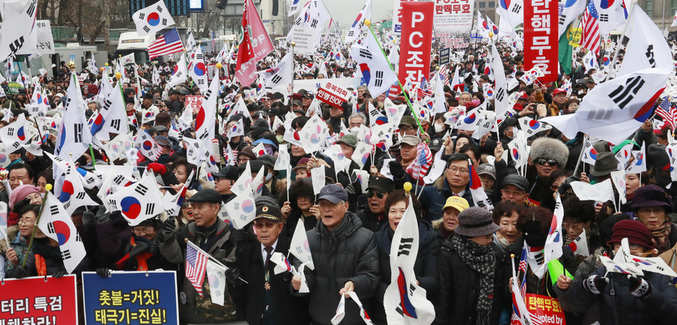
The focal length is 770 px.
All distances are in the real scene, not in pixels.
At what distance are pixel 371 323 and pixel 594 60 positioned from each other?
1647 centimetres

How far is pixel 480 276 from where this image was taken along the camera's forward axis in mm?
4995

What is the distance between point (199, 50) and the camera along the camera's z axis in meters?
18.3

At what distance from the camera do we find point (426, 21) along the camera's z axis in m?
13.0

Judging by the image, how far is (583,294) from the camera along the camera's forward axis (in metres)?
4.51

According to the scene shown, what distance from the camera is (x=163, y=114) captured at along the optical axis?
39.4 ft

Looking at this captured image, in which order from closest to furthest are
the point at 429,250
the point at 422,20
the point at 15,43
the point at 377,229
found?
the point at 429,250 → the point at 377,229 → the point at 15,43 → the point at 422,20

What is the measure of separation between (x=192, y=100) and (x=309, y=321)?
8119mm

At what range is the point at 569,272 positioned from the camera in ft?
16.6

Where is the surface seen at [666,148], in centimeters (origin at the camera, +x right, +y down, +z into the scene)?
(336, -14, 783)

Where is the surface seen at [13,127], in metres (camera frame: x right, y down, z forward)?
(-4.11, -0.44, 9.73)

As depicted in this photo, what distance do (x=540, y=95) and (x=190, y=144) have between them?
6.01m

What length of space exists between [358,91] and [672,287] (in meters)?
10.3

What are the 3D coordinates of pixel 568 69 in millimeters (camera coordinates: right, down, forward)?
(4813, -1948, 15981)

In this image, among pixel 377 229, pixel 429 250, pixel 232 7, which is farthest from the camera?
pixel 232 7

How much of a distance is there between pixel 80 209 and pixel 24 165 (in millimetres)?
2285

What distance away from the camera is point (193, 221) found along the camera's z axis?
6.13 metres

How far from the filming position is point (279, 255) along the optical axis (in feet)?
16.3

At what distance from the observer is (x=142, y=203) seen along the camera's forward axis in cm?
576

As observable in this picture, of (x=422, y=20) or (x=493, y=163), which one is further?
(x=422, y=20)

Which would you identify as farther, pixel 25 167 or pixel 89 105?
pixel 89 105

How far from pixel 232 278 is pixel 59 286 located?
4.30 ft

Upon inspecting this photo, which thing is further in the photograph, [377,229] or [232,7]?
[232,7]
